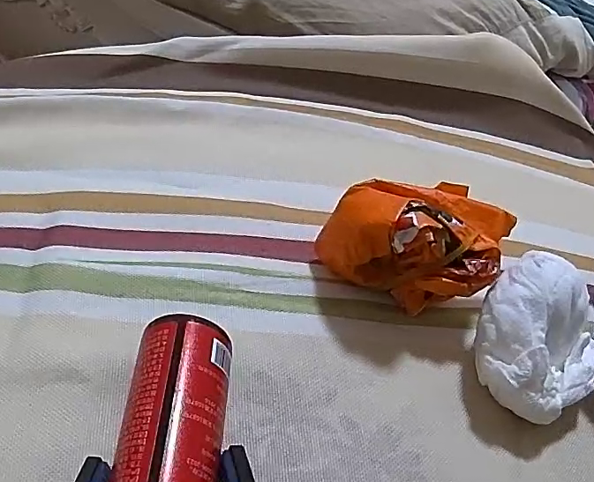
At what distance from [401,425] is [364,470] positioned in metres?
0.02

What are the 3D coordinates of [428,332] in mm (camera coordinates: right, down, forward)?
(44, 29, 175)

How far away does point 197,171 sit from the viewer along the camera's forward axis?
0.21 meters

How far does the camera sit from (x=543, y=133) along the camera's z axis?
0.33 metres

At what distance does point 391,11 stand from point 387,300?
295 mm

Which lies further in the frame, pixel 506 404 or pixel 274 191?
pixel 274 191

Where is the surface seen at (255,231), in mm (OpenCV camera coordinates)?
(-15, -3, 194)

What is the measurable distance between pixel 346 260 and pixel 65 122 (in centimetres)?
14.6

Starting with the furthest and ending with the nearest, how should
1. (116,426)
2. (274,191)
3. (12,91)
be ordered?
(12,91) → (274,191) → (116,426)

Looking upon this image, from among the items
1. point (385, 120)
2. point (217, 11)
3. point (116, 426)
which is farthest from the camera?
point (217, 11)

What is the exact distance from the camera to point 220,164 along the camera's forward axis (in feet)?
0.73

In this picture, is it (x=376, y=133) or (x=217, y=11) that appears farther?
(x=217, y=11)

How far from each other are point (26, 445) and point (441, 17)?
408mm

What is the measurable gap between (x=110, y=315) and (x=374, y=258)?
0.264ft

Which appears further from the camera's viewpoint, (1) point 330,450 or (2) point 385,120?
(2) point 385,120

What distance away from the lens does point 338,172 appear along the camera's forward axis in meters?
0.24

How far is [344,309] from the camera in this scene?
0.569 feet

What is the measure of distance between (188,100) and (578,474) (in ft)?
0.76

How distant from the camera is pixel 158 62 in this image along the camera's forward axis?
28.7 centimetres

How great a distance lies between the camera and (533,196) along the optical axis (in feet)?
0.88

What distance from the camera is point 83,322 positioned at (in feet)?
0.48

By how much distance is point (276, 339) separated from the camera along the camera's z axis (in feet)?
0.52

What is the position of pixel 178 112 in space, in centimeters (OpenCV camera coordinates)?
(-5.3, -6.2, 24.9)
